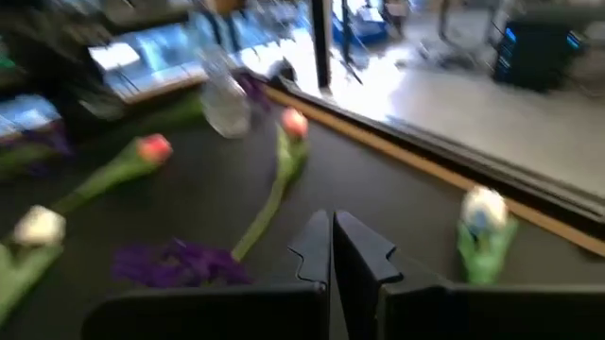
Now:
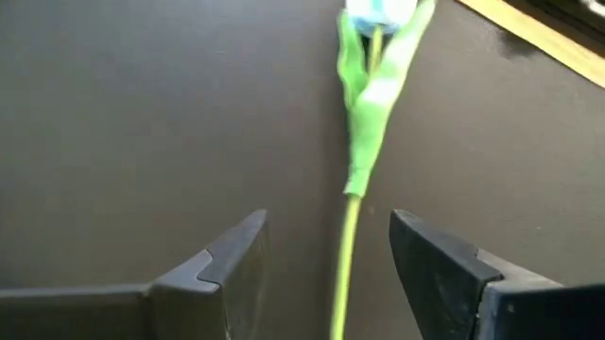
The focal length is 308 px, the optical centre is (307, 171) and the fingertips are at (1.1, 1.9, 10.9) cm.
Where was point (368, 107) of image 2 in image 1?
[479, 265]
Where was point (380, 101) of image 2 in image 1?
[486, 265]
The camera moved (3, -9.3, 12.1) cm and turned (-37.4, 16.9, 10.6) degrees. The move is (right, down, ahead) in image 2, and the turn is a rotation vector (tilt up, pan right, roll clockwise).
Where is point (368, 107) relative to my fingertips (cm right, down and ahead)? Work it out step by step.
Same point in image 1: (479, 265)
Lens distortion: small
Corrected for the turn = (479, 265) rotated by (37.4, -16.9, -10.6) degrees = (372, 33)
Disparity in y = 33 - 107 = -74 px
Pixels from centre = 33 - 171 = -138 px
Depth = (focal length × move down - pixels from centre × move ahead) / disparity = (308 × (-9.3) - (-138) × 12.1) / (-74) = (-2864.4 - (-1669.8)) / (-74) = -1194.6 / (-74) = 16.1 cm
Right of the camera = (x - centre x) × depth / focal length = (368 - 307) × 16.1 / 308 = 3.2 cm
Down from the camera = (y - centre y) × depth / focal length = (107 - 171) × 16.1 / 308 = -3.3 cm
From the fingertips = (right, down, depth) - fingertips = (3.2, -3.3, 16.1) - (1.1, 1.9, 10.9) = (2.1, -5.2, 5.2) cm
Between the fingers? no
